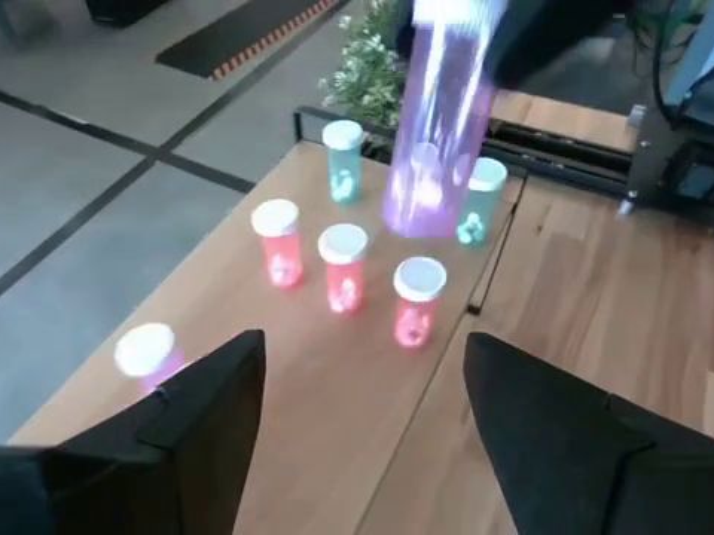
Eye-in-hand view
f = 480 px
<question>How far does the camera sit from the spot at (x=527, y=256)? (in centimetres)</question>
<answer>The camera is 54 cm from the spot at (x=527, y=256).</answer>
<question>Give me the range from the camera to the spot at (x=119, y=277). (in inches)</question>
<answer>I'd estimate 62 in.</answer>
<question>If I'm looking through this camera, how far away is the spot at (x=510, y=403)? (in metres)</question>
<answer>Around 0.09 m.</answer>
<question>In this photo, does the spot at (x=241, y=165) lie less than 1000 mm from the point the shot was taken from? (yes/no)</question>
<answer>No</answer>
